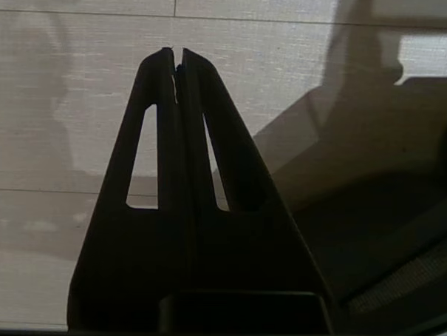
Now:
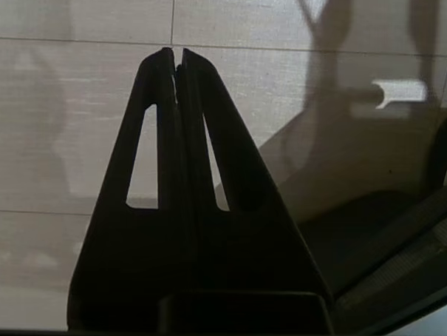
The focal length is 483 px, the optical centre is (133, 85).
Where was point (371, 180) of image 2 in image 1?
[383, 158]
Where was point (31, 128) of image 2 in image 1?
[24, 105]
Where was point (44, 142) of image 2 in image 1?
[39, 120]
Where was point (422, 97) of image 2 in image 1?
[444, 73]
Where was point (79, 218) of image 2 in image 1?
[80, 196]
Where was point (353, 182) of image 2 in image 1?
[364, 160]
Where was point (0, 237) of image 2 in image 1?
out of view
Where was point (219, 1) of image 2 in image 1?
out of view
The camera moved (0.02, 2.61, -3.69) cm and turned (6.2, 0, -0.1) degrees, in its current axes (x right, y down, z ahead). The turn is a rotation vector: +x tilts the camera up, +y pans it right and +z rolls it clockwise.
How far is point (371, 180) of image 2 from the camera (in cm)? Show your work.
In image 1: (383, 158)
Lens distortion: small
Corrected for the turn = (383, 158) rotated by (-6.2, 0, 0.1) degrees = (389, 213)
Parallax in y = 213 - 180 = 33 px
Pixels from centre = 213 - 85 = 128 px
Depth = (focal length * move down - pixels from centre * move ahead) / parallax = (483 * 2.61 - 128 * (-3.69)) / 33 = (1260.63 - (-472.32)) / 33 = 1732.95 / 33 = 52.5 cm
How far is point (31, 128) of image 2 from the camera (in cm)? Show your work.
In image 1: (24, 105)
Lens distortion: small
Corrected for the turn = (24, 105) rotated by (-6.2, 0, 0.1) degrees = (23, 158)
Parallax in y = 158 - 128 = 30 px
Pixels from centre = 158 - 85 = 73 px
Depth = (focal length * move down - pixels from centre * move ahead) / parallax = (483 * 2.61 - 73 * (-3.69)) / 30 = (1260.63 - (-269.37)) / 30 = 1530 / 30 = 51.0 cm
